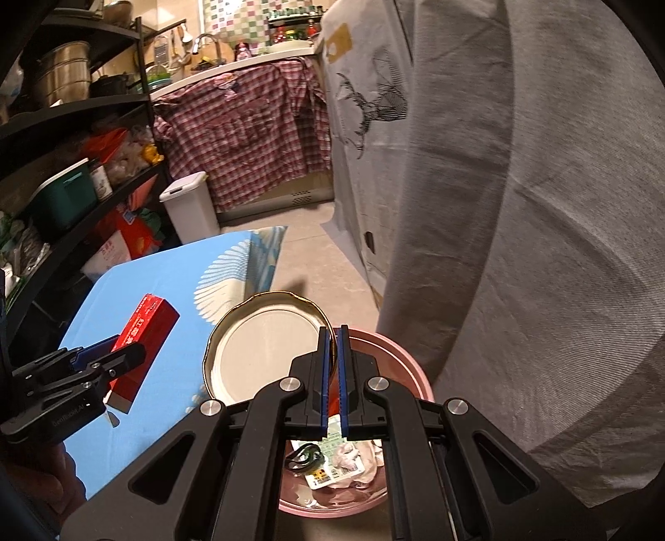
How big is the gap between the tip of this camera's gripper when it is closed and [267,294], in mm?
52

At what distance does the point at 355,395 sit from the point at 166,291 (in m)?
0.446

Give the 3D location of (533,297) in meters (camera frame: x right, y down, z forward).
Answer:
(0.162, 0.020, 0.159)

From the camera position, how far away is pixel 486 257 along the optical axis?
0.231m

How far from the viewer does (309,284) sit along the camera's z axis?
852 mm

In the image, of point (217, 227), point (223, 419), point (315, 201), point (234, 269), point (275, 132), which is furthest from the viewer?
point (315, 201)

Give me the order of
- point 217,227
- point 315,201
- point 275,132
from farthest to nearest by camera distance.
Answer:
point 315,201
point 217,227
point 275,132

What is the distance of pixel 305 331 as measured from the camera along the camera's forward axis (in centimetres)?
13.8

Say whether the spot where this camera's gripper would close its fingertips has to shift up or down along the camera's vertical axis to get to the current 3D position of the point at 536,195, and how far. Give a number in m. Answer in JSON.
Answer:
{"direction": "up", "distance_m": 0.094}

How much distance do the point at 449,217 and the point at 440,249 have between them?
40mm

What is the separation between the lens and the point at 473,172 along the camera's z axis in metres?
0.200

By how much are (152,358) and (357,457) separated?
1.101 feet

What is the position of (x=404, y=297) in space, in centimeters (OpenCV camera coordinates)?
(9.8, 3.3, 33.7)

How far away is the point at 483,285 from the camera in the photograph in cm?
24.1

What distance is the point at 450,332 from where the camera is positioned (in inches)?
12.35

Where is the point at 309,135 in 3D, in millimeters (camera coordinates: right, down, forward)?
(-108, -637, 1060)

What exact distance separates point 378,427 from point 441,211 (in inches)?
9.21

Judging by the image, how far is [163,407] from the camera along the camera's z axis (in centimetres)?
22.2

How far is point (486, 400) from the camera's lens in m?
0.219

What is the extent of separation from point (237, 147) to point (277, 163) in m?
0.207

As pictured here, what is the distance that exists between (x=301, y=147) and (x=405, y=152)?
0.887 metres

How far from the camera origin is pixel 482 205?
0.209 metres

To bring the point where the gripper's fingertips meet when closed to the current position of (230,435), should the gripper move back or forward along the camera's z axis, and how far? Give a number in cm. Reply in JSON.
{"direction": "back", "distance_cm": 6.7}

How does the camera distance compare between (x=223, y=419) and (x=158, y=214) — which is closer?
(x=223, y=419)

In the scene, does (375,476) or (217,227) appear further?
(217,227)

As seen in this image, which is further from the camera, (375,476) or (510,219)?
(375,476)

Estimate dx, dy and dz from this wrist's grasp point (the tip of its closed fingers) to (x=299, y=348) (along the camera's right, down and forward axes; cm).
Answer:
(-1.9, 0.3, 0.2)
